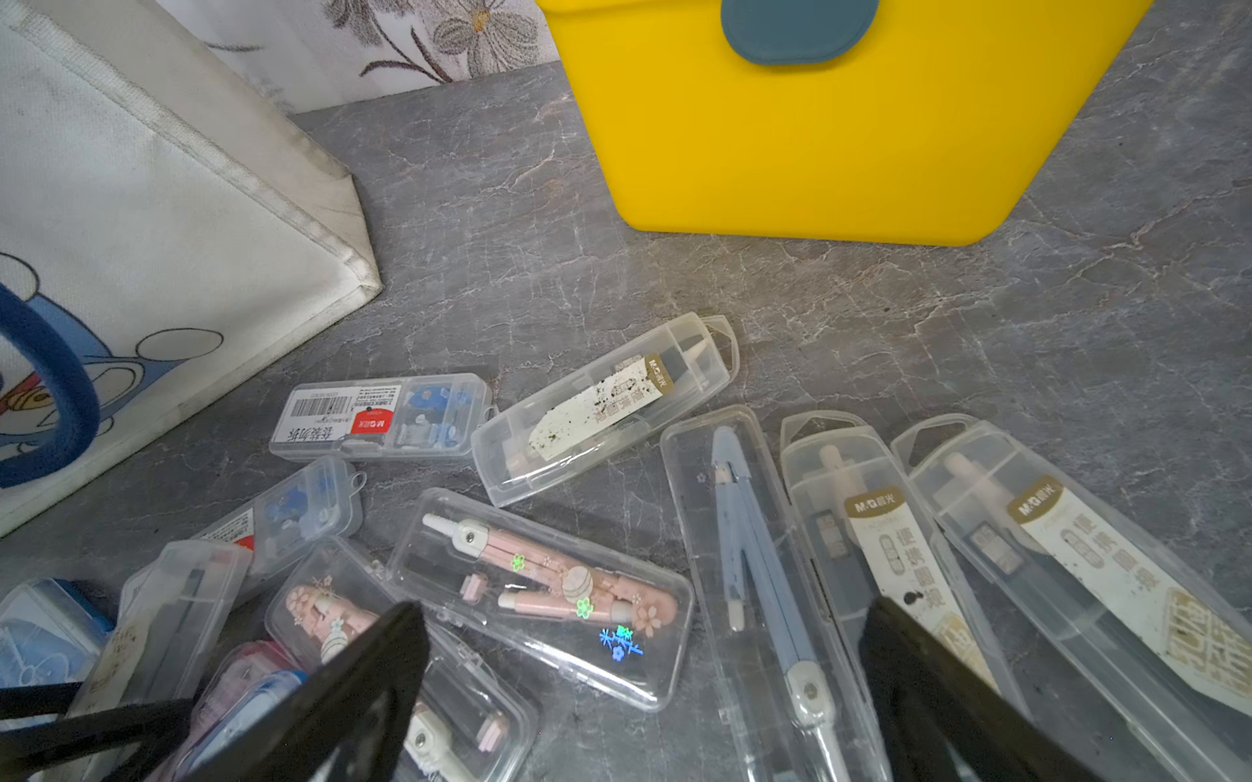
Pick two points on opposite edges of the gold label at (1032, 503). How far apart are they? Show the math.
True size ≈ 2.1 cm
Edges: (1013, 519), (1060, 482)
Apparent size = √((1060 - 1013)² + (519 - 482)²) = 60 px
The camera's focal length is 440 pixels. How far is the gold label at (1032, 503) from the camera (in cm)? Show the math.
Depth = focal length × true size / apparent size = 440 × 2.1 / 60 = 15.4 cm
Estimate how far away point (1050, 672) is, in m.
0.149
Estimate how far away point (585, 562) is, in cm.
19.5
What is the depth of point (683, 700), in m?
0.169
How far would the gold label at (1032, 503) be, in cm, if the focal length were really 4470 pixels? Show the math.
Depth = focal length × true size / apparent size = 4470 × 2.1 / 60 = 156.4 cm
